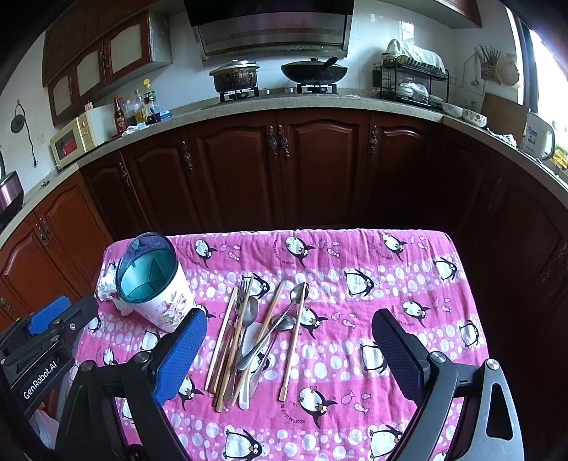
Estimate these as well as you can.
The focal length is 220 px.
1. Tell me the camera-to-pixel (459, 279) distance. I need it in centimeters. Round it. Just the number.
34
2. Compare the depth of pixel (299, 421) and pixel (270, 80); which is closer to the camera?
pixel (299, 421)
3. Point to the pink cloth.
(355, 283)
